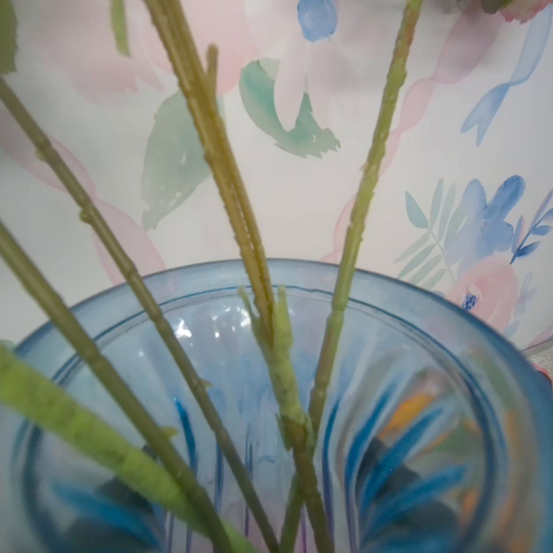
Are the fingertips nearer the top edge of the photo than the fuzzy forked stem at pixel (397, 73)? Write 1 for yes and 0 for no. 0
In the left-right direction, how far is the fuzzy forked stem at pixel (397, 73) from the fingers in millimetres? 110 millimetres right
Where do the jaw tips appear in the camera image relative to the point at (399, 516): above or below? above
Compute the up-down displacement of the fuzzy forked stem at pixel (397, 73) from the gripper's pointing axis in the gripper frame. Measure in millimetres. 116 millimetres up
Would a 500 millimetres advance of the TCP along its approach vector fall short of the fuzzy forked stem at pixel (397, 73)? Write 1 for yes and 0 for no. 0
